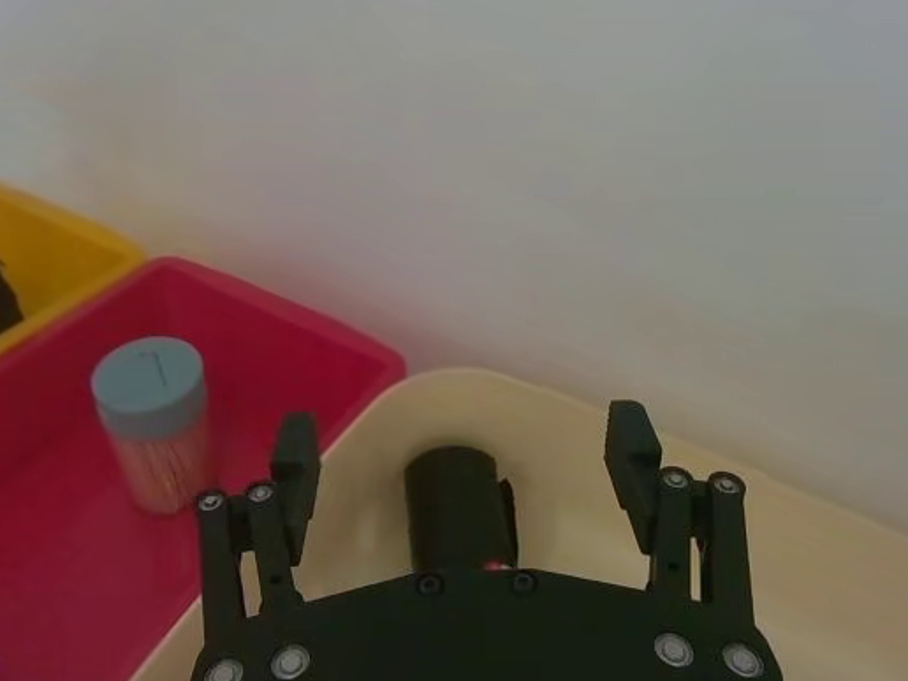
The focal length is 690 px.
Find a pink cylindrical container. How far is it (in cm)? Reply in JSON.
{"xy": [150, 386], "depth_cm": 31.4}
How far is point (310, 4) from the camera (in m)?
0.358
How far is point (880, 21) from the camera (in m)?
0.225
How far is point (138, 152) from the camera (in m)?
0.494
